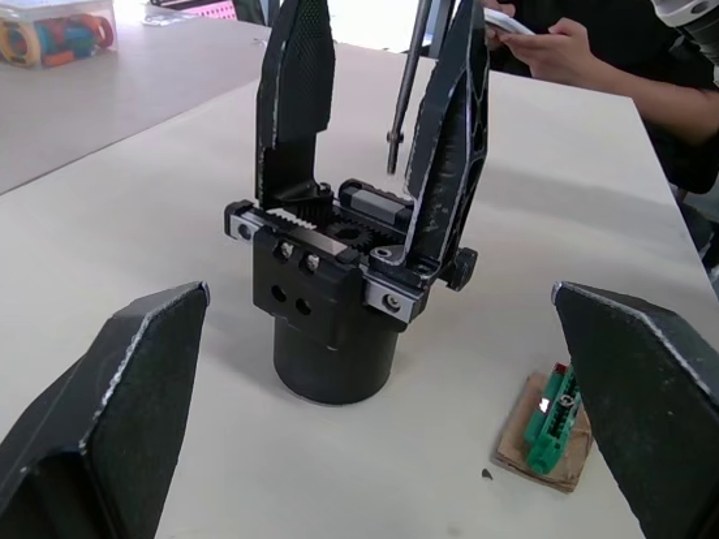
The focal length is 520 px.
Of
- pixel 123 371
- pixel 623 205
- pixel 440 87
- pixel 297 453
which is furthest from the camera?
pixel 623 205

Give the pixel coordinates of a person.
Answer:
(602, 48)

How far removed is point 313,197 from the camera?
0.187 metres

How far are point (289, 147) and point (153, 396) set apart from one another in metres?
0.115

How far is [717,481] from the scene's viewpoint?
0.203ft

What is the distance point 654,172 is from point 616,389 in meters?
0.416

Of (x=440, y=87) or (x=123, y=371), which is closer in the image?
(x=123, y=371)

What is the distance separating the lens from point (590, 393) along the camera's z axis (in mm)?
90

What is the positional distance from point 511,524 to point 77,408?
145 mm

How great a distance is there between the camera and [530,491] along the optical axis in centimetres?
17.4

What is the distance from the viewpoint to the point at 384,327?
0.173 metres

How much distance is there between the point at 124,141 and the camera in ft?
1.169

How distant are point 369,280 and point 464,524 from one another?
8.2cm

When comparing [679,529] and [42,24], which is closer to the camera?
[679,529]

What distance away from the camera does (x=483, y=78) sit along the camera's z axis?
0.136 m

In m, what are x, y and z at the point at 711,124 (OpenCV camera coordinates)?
(0.606, -0.250, 0.897)

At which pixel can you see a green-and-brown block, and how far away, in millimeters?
[554, 428], 182 millimeters

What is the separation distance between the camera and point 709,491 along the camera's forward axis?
0.063 meters

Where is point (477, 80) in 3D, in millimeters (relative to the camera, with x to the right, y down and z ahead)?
(30, -49, 132)
